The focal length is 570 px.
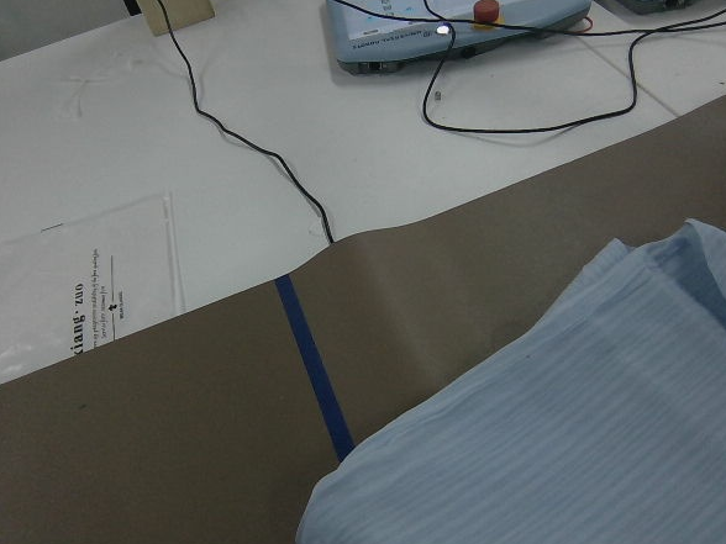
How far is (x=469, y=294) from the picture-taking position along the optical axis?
34.2 cm

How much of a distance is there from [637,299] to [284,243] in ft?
1.046

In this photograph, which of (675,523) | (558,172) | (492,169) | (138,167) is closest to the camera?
(675,523)

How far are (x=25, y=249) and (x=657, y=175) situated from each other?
576 mm

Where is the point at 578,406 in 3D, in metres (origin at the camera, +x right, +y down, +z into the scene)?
(0.105, 0.065, 0.278)

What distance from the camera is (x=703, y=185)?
0.365 metres

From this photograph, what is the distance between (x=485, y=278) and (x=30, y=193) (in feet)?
1.780

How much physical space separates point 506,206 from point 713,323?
0.457 ft

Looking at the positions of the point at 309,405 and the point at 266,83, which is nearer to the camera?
the point at 309,405

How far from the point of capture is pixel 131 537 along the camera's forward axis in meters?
0.285

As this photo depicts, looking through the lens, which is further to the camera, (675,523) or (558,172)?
(558,172)

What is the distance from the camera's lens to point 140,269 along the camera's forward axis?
0.542 meters

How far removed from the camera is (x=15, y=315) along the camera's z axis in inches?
20.83

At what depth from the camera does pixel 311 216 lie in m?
0.553

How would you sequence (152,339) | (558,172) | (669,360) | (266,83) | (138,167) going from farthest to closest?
(266,83) → (138,167) → (558,172) → (152,339) → (669,360)

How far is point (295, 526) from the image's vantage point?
275 millimetres

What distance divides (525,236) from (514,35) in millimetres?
380

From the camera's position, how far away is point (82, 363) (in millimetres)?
356

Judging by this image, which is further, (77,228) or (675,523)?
(77,228)

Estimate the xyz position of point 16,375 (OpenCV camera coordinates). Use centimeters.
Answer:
(-29.3, 8.8, 48.5)

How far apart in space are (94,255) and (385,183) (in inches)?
11.54

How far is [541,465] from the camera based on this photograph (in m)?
0.260

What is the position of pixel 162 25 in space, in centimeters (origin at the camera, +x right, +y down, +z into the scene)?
(-28.1, -34.7, 81.1)
